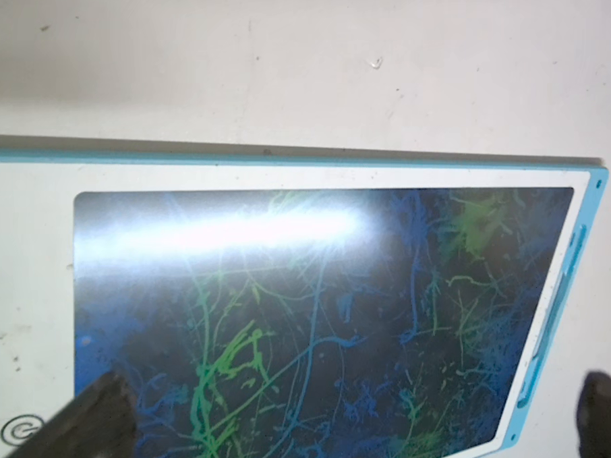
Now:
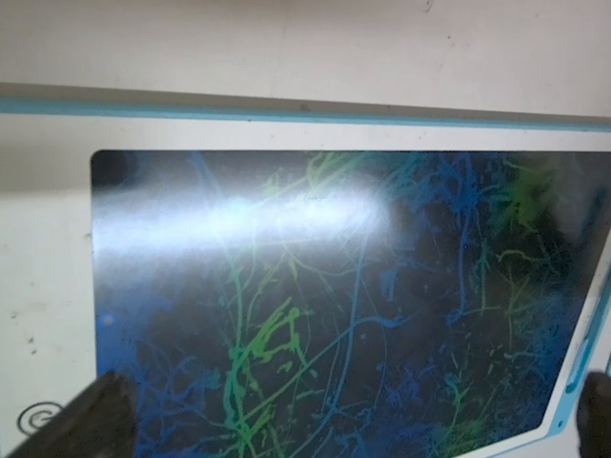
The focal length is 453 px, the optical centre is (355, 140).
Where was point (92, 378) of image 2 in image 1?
[71, 391]
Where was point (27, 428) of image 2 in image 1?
[10, 439]
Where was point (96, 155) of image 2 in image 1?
[79, 196]
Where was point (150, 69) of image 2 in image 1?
[129, 122]
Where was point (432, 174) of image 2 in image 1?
[384, 208]
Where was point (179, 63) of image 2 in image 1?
[155, 116]
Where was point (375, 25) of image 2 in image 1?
[331, 81]
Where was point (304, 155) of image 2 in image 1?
[266, 194]
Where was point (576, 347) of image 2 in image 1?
[526, 364]
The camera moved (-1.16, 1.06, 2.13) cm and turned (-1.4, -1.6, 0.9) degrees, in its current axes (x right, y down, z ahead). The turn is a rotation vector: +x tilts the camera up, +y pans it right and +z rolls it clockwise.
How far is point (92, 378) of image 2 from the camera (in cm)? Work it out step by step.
Same point in image 1: (71, 391)
Lens distortion: small, but non-square pixels can throw off triangulation
Depth by eye ≈ 14.9 cm
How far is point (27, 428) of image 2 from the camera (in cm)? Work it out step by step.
Same point in image 1: (10, 439)
Lens distortion: small, but non-square pixels can throw off triangulation
Depth by eye ≈ 14.7 cm
